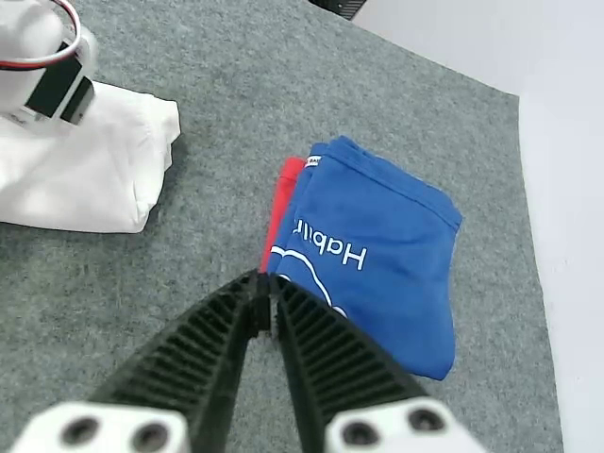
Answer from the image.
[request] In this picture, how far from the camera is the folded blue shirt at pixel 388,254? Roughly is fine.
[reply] 0.38 meters
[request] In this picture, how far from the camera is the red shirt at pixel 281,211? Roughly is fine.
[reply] 0.39 meters
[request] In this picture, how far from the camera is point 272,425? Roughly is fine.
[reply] 0.34 meters
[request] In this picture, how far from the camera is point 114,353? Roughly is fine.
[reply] 0.31 meters
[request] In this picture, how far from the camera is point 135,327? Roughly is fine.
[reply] 0.32 meters
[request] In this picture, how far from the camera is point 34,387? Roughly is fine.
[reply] 0.29 meters
